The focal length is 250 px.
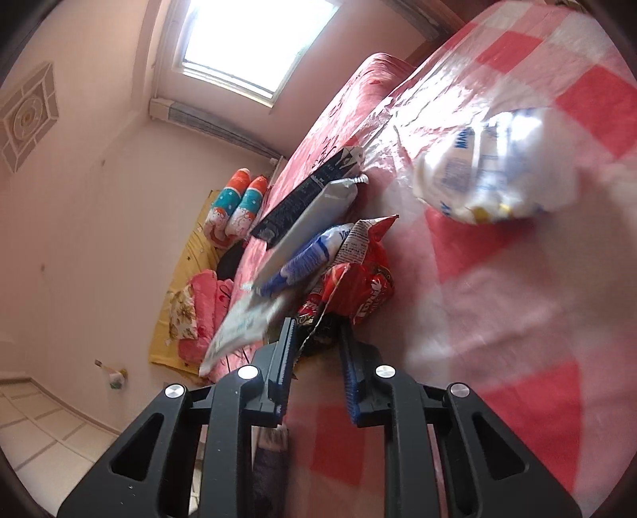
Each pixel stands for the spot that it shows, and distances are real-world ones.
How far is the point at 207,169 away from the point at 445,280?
308.0 cm

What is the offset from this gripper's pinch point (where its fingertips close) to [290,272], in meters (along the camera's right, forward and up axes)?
(-0.021, 0.025, 0.031)

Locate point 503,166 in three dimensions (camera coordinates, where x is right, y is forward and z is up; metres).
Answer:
(0.072, 0.072, 0.039)

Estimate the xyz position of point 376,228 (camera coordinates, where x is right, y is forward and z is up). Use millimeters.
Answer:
(32, 141, 21)

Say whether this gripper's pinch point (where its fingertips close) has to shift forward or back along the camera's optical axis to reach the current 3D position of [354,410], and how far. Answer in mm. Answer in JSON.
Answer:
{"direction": "back", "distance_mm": 59}

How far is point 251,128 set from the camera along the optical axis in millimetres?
2595

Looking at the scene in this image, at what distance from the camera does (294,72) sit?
1915 mm

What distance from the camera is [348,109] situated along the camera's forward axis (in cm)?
79.7

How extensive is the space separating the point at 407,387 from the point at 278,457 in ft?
0.528

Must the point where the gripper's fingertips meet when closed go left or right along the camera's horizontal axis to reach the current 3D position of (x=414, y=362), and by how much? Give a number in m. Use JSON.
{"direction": "right", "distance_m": 0.045}

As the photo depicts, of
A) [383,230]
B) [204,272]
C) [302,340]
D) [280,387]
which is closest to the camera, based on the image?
[280,387]

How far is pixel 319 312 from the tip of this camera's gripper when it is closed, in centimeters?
1.5

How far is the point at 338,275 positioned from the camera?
0.400 feet

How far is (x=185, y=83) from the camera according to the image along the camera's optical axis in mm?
1993

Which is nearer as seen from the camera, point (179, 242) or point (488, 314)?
point (488, 314)

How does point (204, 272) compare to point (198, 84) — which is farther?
point (198, 84)

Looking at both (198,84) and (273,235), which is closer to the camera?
(273,235)

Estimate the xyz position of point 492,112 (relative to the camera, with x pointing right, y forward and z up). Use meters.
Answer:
(0.106, 0.102, 0.094)

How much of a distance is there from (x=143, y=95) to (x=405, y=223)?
345.7 centimetres

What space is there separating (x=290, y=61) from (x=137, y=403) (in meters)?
3.619

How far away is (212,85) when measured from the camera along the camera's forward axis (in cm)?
206.2

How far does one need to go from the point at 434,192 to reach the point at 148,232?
8.710 ft

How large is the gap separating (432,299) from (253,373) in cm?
8.9

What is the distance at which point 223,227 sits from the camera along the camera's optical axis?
2.015 m

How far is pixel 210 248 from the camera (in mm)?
2249

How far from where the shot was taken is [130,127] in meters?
1.981

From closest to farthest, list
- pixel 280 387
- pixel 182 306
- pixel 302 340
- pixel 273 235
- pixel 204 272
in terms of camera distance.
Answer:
1. pixel 280 387
2. pixel 302 340
3. pixel 273 235
4. pixel 182 306
5. pixel 204 272
